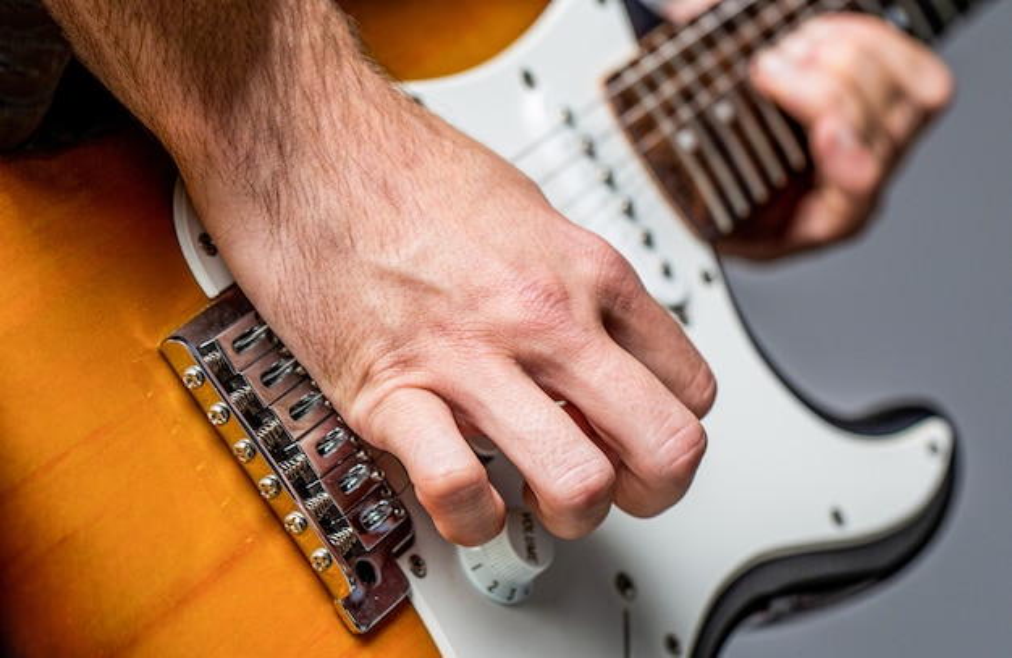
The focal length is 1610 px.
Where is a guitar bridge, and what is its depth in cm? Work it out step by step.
Pixel: (298, 455)
Edges: (204, 312), (398, 603)
Span in pixels = √((398 - 204)² + (603 - 312)²) = 350 px
Physical span ≈ 8.1 cm
Distance = focal length · physical span / span in pixels = 1610 · 8.1 / 350 = 37.3 cm
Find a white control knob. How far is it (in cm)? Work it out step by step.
Pixel: (510, 558)
Edges: (479, 590), (540, 524)
Span in pixels = √((540 - 479)² + (590 - 524)²) = 90 px
Physical span ≈ 2.2 cm
Distance = focal length · physical span / span in pixels = 1610 · 2.2 / 90 = 39.4 cm
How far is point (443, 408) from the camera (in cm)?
35.9
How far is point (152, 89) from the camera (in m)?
0.366
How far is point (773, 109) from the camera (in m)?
0.468
